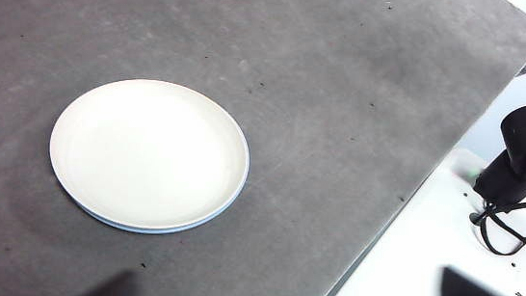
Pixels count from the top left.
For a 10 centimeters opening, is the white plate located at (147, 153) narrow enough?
nope
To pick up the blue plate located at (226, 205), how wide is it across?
21.1 centimeters
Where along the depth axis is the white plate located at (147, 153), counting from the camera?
50.1 centimeters
